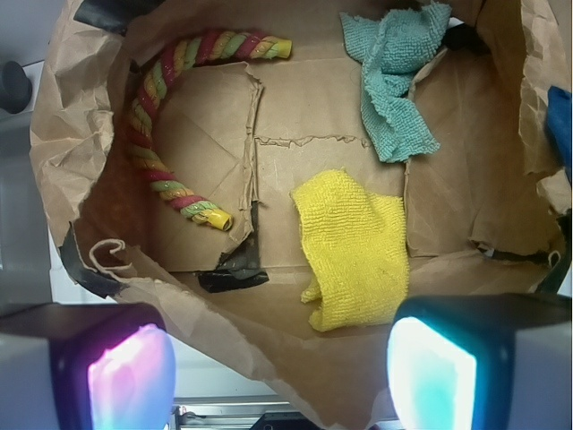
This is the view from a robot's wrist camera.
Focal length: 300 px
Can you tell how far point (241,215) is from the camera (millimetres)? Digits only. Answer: 205
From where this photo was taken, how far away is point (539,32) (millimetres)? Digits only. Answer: 109
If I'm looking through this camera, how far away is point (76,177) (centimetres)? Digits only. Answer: 10.9
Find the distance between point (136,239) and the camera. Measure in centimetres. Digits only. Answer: 20.2
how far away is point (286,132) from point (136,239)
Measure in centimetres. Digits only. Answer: 12.9
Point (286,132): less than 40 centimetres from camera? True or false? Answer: True.
